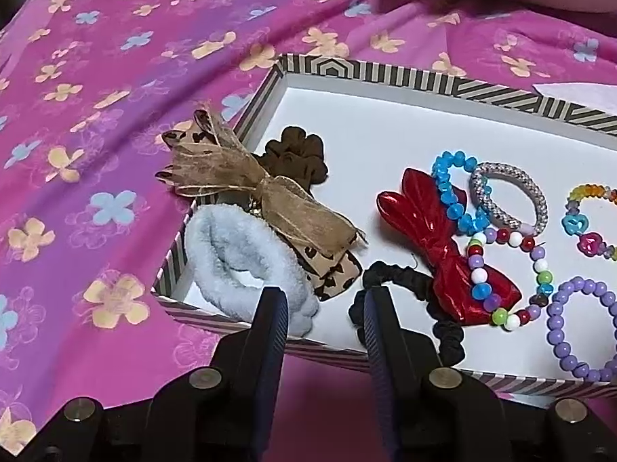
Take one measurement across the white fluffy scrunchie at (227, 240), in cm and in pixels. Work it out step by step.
Actual span ≈ 4.6 cm
Edges: (217, 306), (282, 241)
Span in pixels = √((282 - 217)² + (306 - 241)²) = 92 px
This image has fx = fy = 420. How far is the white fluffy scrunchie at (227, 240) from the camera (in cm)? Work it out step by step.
Distance from the camera = focal length · actual span / span in pixels = 420 · 4.6 / 92 = 21.0 cm
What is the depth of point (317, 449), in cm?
18.3
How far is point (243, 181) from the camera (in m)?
0.24
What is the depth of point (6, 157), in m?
0.32
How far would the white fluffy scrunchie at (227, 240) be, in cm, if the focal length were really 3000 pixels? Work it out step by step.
Distance from the camera = focal length · actual span / span in pixels = 3000 · 4.6 / 92 = 150.0 cm
